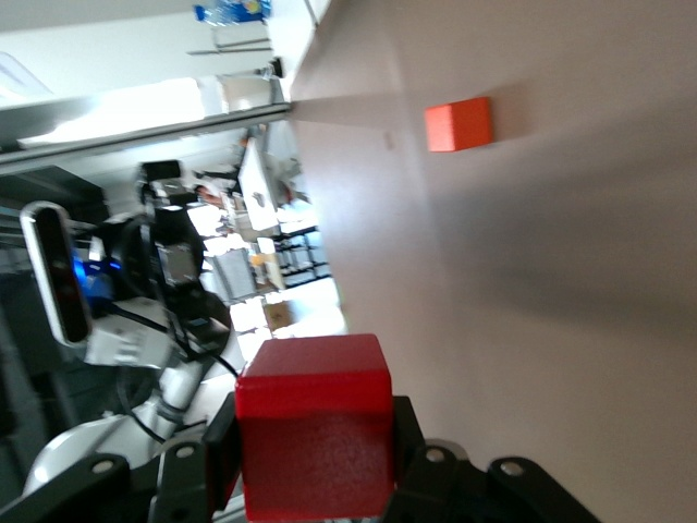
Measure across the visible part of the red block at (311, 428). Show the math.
Physical size ≈ 4.9 cm
Edge pixels: (241, 432), (391, 424)
Size in the image = √((391 − 241)² + (432 − 424)²) = 150 px
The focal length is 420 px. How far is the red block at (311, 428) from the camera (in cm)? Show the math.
Distance = focal length × physical size ÷ size in the image = 420 × 4.9 ÷ 150 = 13.7 cm
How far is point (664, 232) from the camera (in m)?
0.298
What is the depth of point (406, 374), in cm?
91.8
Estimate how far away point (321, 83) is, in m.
0.933
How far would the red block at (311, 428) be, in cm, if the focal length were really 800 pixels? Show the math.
Distance = focal length × physical size ÷ size in the image = 800 × 4.9 ÷ 150 = 26.1 cm
